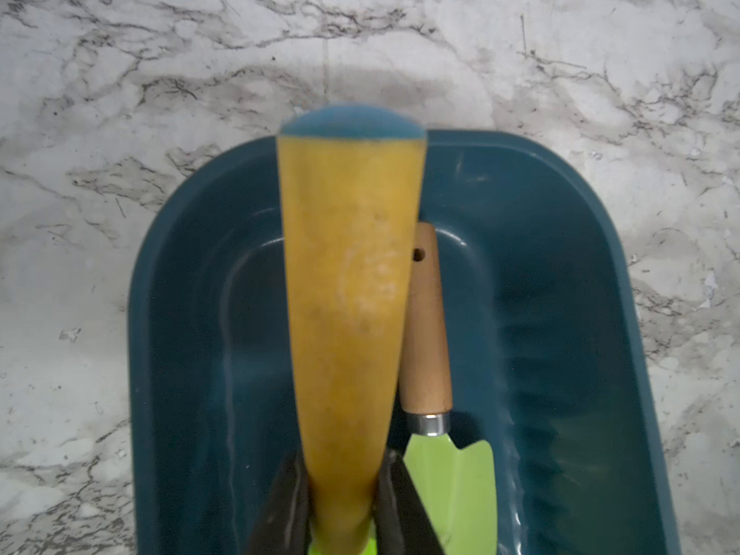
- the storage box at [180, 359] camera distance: 0.11 m
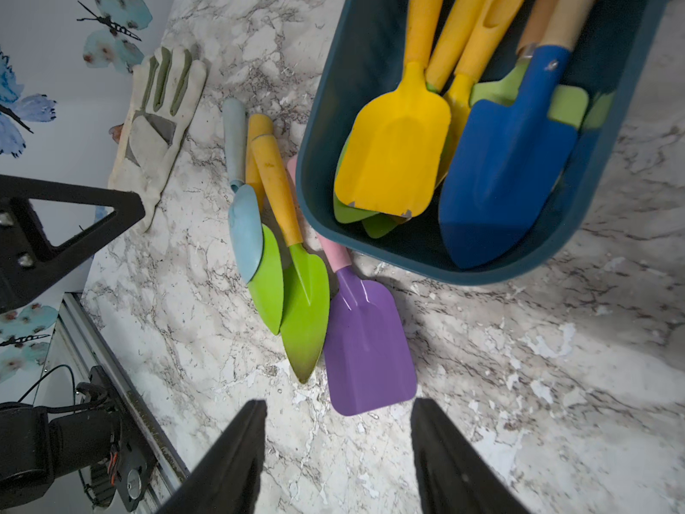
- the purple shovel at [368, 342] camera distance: 0.22 m
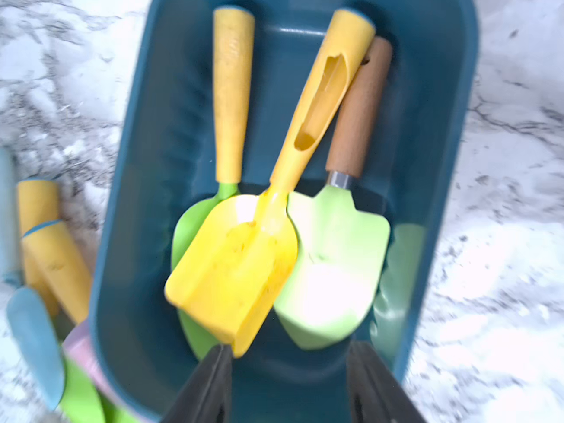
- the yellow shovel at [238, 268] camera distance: 0.19 m
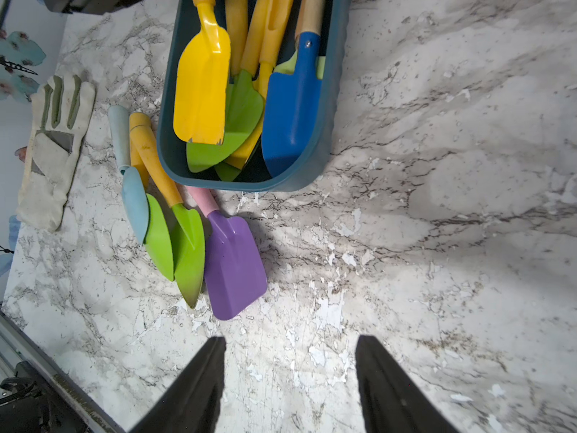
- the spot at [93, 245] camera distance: 0.36 m
